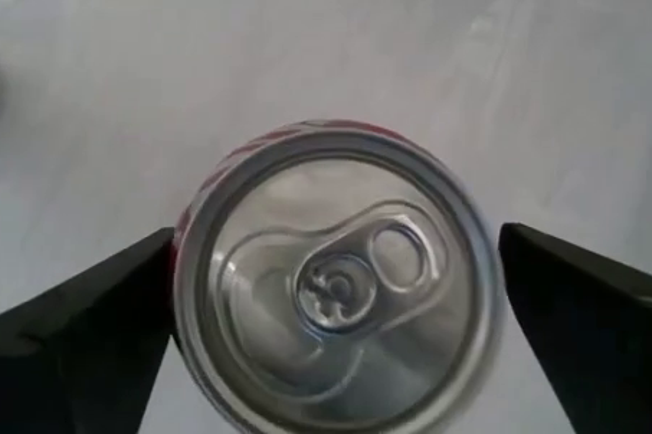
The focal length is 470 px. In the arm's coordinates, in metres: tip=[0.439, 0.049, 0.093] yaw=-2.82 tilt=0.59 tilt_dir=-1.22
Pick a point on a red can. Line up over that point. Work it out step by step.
Red can: pixel (330, 278)
Spot straight below the gripper: (343, 255)
Gap right in the image ≈ -0.004 m
Gap up in the image ≈ -0.005 m
Image right, in the arm's axes = (cos(yaw), sin(yaw)) = (cos(-2.82), sin(-2.82)) = (-0.949, -0.316)
Image up, in the arm's axes = (-sin(yaw), cos(yaw)) = (0.316, -0.949)
Move = gap right × image right + gap up × image up = -0.004 × (-0.949, -0.316) + (-0.005) × (0.316, -0.949) = (0.002, 0.006) m
Goal = tip + move = (0.439, 0.049) + (0.002, 0.006) = (0.441, 0.055) m
Length of the move = √(0.002² + 0.006²) = 0.006 m
Lined up already (within 0.02 m)? 0.006 < 0.02, so yes
